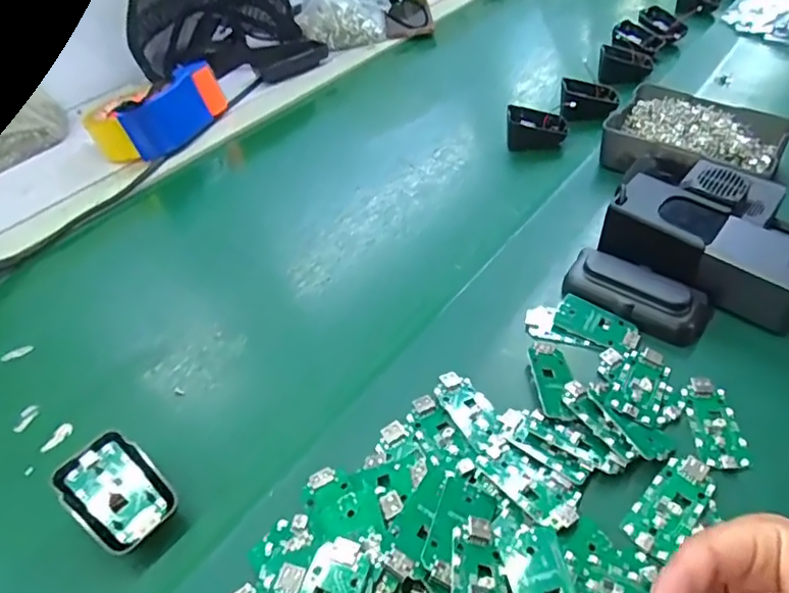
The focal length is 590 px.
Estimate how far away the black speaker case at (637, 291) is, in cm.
45.7
